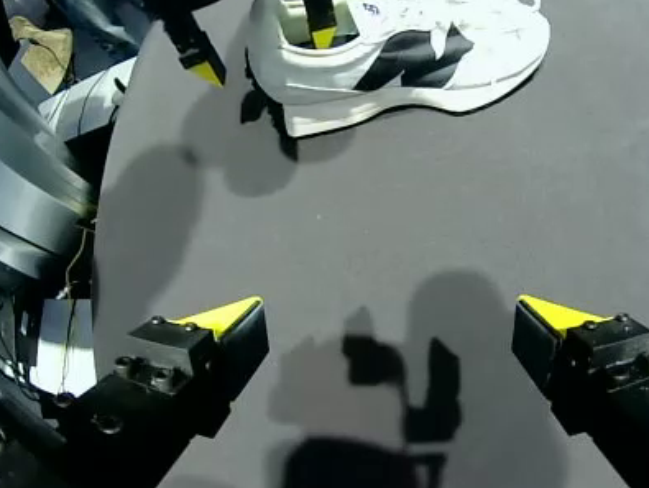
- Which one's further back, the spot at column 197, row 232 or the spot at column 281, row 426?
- The spot at column 197, row 232 is farther.
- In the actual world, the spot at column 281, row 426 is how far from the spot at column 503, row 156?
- My estimate is 28.9 centimeters.
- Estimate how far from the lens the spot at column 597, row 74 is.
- It's roughly 26.2 centimeters from the lens.
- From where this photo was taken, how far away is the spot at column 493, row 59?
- 24.5 centimeters or so.
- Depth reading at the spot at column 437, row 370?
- It's about 23.4 centimeters away.
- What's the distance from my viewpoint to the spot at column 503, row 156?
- The camera is 26.4 centimeters from the spot at column 503, row 156.
